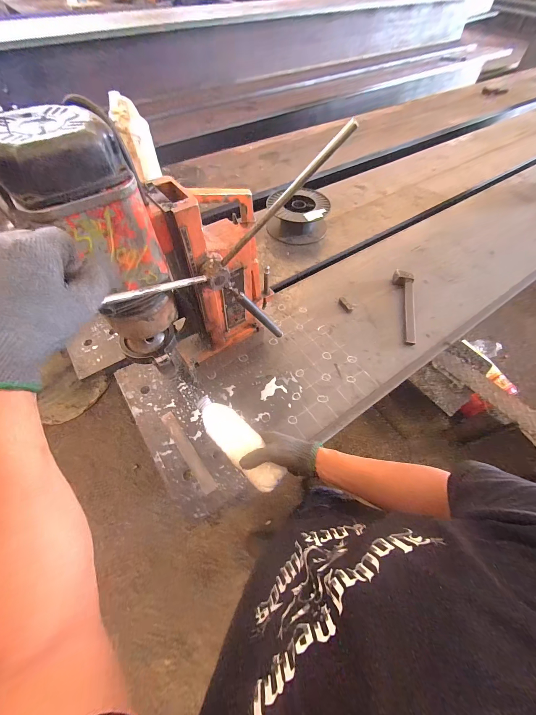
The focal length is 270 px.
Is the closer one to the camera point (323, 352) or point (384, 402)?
point (323, 352)

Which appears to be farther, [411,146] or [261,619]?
[411,146]

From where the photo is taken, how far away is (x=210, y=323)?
64.4cm

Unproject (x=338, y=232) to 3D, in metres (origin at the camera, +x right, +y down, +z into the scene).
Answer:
(0.304, -0.541, 1.167)

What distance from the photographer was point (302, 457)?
0.49m

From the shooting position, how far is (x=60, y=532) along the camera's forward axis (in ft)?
0.74

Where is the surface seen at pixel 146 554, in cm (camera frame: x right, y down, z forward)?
(-54.0, 87.4, 119.7)

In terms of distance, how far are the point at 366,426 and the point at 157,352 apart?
1.17 metres

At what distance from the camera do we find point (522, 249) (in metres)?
1.20

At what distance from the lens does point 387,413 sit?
4.972 feet

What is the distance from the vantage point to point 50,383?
131.4 centimetres

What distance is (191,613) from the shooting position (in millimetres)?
1124

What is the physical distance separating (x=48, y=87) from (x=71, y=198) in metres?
2.24

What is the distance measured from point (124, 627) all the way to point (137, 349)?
3.917 feet

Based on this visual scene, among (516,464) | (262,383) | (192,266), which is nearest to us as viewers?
(192,266)

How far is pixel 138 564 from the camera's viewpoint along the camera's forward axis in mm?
1169

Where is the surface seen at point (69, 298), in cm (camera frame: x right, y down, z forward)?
(-16.3, -4.9, 22.2)

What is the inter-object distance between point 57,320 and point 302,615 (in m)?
0.34

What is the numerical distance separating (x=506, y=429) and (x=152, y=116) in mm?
2915

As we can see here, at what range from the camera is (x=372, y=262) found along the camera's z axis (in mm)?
1057

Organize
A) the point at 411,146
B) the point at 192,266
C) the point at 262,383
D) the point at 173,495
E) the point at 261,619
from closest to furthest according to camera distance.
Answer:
1. the point at 261,619
2. the point at 192,266
3. the point at 173,495
4. the point at 262,383
5. the point at 411,146

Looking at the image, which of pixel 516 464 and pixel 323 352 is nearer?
pixel 323 352

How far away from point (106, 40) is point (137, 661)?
10.565 ft
